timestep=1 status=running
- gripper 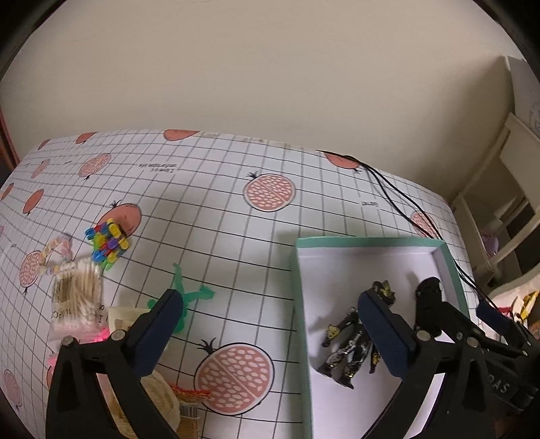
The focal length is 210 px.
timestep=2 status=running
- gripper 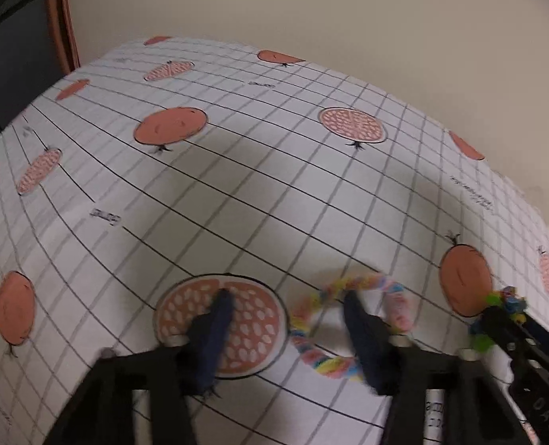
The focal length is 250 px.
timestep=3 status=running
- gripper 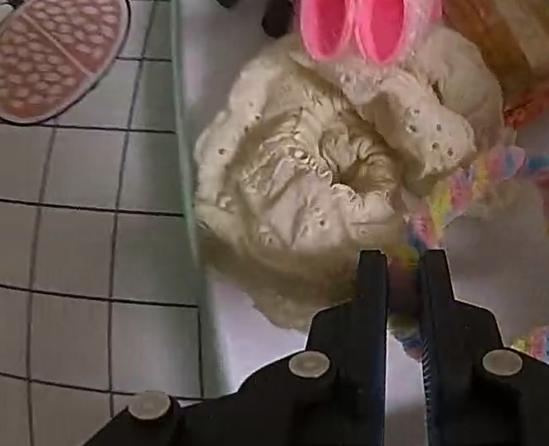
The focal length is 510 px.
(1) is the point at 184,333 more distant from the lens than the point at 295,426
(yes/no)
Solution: yes
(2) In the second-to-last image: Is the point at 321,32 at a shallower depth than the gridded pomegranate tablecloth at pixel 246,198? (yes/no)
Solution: no
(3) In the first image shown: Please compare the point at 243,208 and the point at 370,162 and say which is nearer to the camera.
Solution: point at 243,208
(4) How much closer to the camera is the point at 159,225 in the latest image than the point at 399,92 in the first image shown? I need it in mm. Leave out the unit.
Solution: 83
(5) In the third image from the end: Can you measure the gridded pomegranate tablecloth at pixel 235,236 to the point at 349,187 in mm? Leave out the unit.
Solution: 187
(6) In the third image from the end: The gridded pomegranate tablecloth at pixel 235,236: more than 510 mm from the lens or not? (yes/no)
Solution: no
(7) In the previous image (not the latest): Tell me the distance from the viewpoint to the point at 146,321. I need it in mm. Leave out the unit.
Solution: 116
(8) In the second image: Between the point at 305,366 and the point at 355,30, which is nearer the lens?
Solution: point at 305,366
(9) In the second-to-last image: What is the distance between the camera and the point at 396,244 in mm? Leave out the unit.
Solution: 155
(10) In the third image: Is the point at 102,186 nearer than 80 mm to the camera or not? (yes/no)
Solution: no
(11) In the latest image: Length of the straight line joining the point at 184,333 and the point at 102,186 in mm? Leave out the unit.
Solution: 56
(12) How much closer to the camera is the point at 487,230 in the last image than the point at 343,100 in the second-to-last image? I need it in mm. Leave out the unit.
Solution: 80
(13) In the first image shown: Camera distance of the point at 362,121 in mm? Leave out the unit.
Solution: 316
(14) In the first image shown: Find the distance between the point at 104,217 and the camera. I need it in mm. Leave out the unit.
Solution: 207
